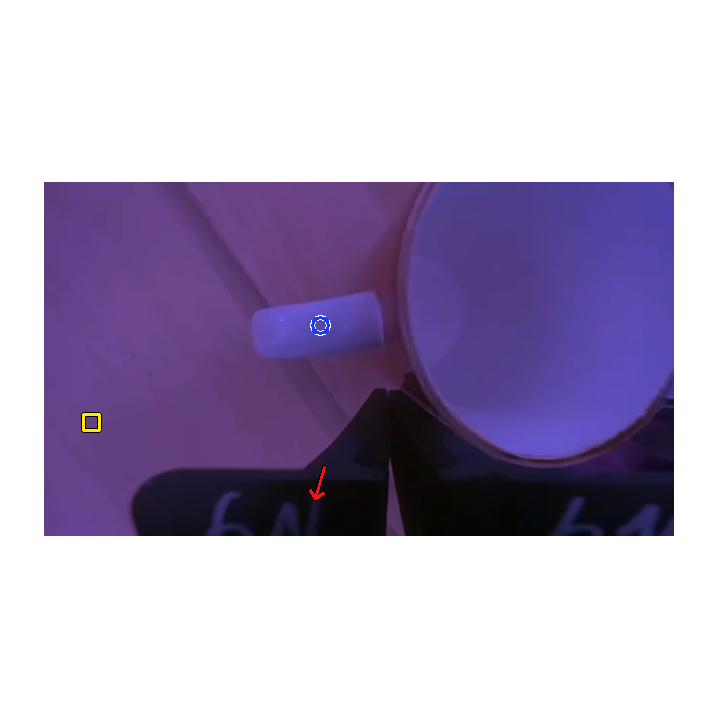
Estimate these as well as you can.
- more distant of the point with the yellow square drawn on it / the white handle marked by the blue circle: the point with the yellow square drawn on it
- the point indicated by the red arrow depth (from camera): 34mm
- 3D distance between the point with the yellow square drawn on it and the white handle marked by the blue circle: 195mm
